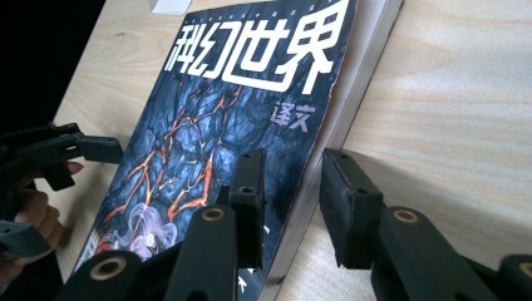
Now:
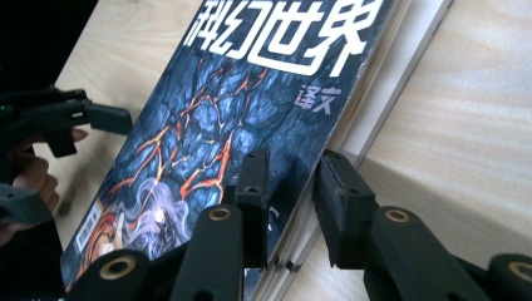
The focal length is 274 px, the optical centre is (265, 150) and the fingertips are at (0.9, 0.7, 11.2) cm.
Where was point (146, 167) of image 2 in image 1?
[136, 193]
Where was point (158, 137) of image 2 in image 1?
[146, 162]
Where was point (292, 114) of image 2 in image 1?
[270, 130]
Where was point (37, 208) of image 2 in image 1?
[33, 241]
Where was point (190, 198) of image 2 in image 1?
[177, 220]
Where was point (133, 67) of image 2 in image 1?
[122, 97]
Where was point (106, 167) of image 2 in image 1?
[100, 196]
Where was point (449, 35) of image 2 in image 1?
[403, 40]
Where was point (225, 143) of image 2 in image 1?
[207, 162]
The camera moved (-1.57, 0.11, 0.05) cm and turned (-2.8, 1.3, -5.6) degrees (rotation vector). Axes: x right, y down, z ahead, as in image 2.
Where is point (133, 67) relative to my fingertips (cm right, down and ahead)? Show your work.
Match in image 1: (122, 97)
Lens distortion: small
Corrected for the turn = (122, 97) rotated by (2.8, -1.3, 5.6) degrees = (119, 68)
Disparity in x = 119 - 133 = -14 px
Pixels from centre = 119 - 265 = -146 px
Depth = (focal length * move right - pixels from centre * move ahead) / disparity = (274 * (-1.57) - (-146) * 0.05) / (-14) = (-430.18 - (-7.3)) / (-14) = -422.88 / (-14) = 30.2 cm
Right of the camera ≈ -14.7 cm
Down from the camera ≈ -9.3 cm
Offset = (right, down, depth) - fingertips = (-14.7, -9.3, 30.2) - (0.9, 0.7, 11.2) = (-15.6, -10.0, 19.0) cm
Between the fingers? no
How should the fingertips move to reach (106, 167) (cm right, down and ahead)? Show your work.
Match in image 1: (100, 196)
Lens distortion: small
Corrected for the turn = (100, 196) rotated by (2.8, -1.3, 5.6) degrees = (89, 166)
Disparity in x = 89 - 106 = -17 px
Pixels from centre = 89 - 265 = -176 px
Depth = (focal length * move right - pixels from centre * move ahead) / disparity = (274 * (-1.57) - (-176) * 0.05) / (-17) = (-430.18 - (-8.8)) / (-17) = -421.38 / (-17) = 24.8 cm
Right of the camera ≈ -14.6 cm
Down from the camera ≈ 1.6 cm
Offset = (right, down, depth) - fingertips = (-14.6, 1.6, 24.8) - (0.9, 0.7, 11.2) = (-15.5, 0.9, 13.6) cm
Between the fingers? no
